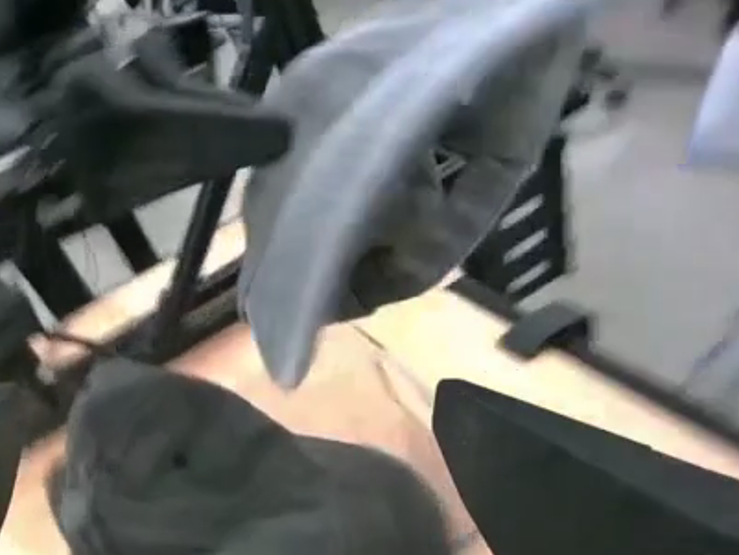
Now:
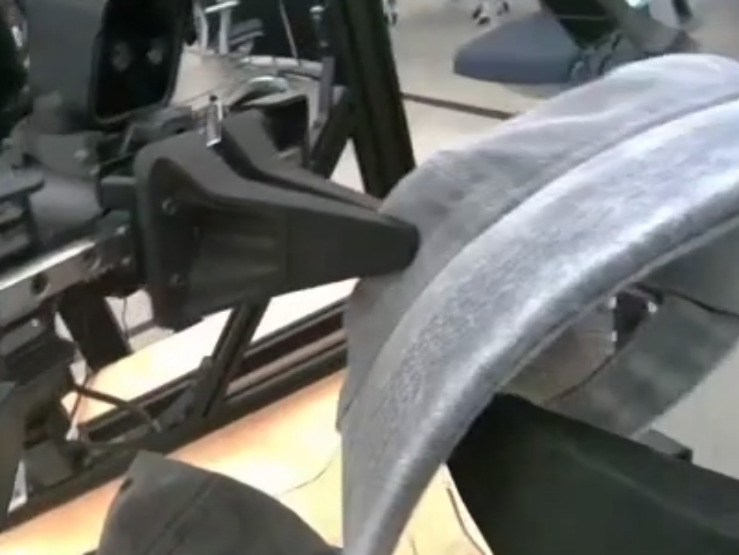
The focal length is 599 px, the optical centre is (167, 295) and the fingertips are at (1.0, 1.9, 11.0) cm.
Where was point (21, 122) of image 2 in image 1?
out of view
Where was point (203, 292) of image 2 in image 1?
[123, 189]
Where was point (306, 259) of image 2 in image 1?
[208, 153]
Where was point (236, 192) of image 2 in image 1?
[146, 101]
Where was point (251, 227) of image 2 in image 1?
[161, 131]
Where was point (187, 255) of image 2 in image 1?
[108, 159]
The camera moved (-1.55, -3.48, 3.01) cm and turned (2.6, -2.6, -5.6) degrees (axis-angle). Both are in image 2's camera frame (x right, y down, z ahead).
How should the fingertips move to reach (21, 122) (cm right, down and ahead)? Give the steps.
Match in image 1: out of view, so can't triangulate
Estimated depth: about 22.5 cm
Right of the camera = (x - centre x) * depth / focal length = (21 - 167) * 22.5 / 599 = -5.5 cm
Down from the camera = (y - centre y) * depth / focal length = (122 - 295) * 22.5 / 599 = -6.5 cm
From the fingertips = (right, down, depth) - fingertips = (-5.5, -6.5, 22.5) - (1.0, 1.9, 11.0) = (-6.5, -8.4, 11.5) cm
Would closing now pinch that exact spot? no
